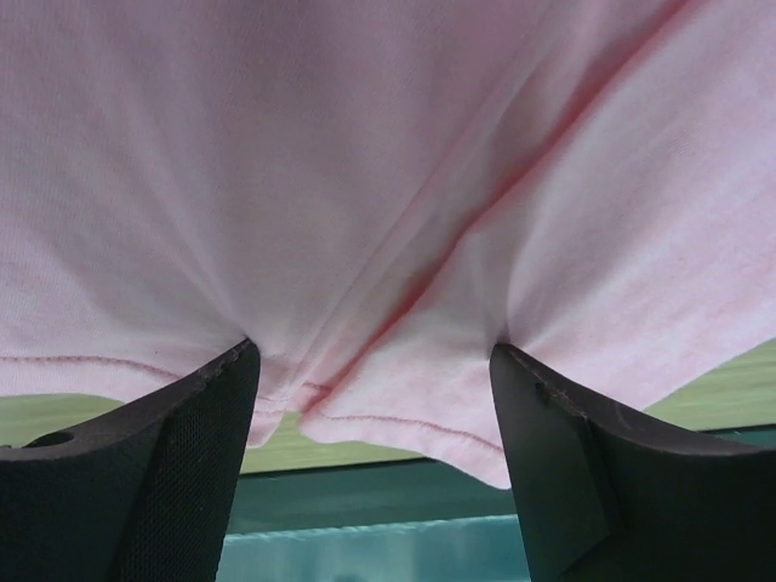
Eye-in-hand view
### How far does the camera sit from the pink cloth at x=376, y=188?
4.2 inches

